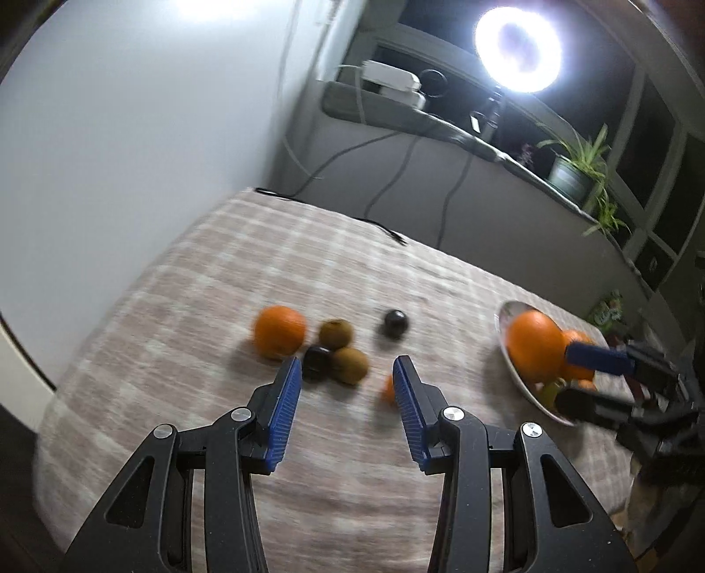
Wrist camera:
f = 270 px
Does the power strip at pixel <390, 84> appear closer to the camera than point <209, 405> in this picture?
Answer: Nope.
